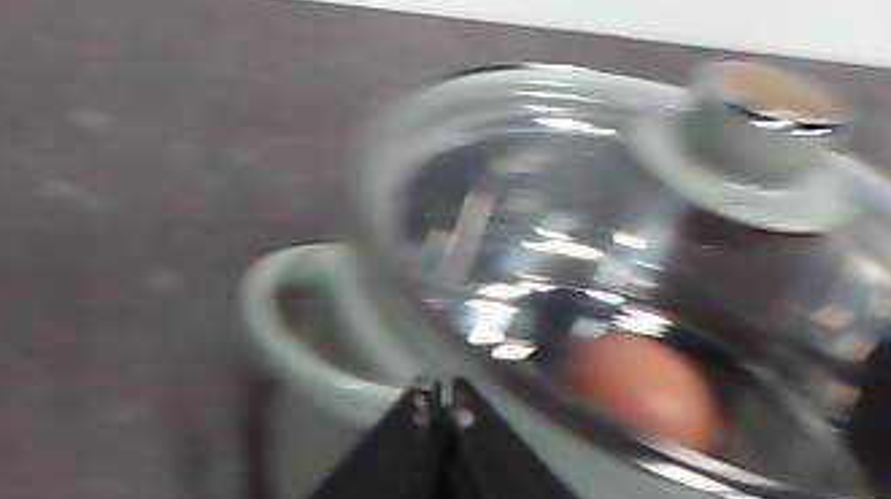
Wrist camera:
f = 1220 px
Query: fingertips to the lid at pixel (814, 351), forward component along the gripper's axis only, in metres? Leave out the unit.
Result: 0.297
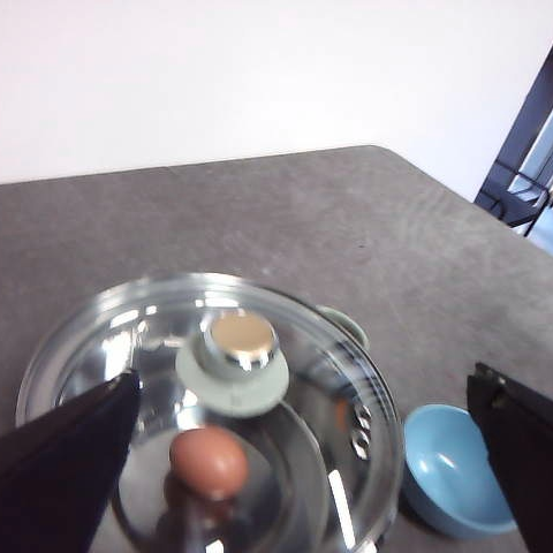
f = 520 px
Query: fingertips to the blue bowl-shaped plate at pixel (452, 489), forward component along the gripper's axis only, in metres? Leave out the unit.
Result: 0.270
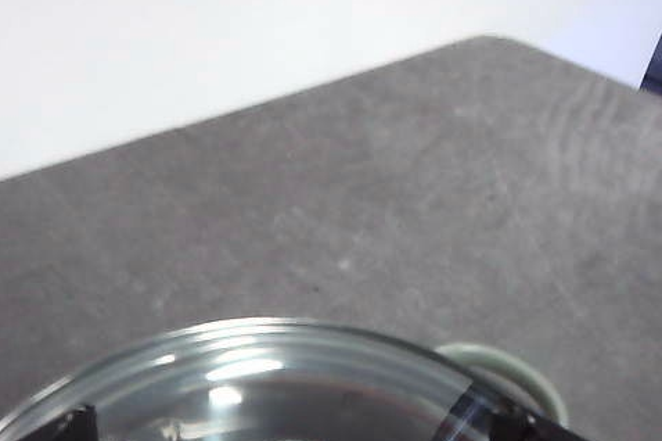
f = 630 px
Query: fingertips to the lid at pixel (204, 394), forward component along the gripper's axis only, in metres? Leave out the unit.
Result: 0.114
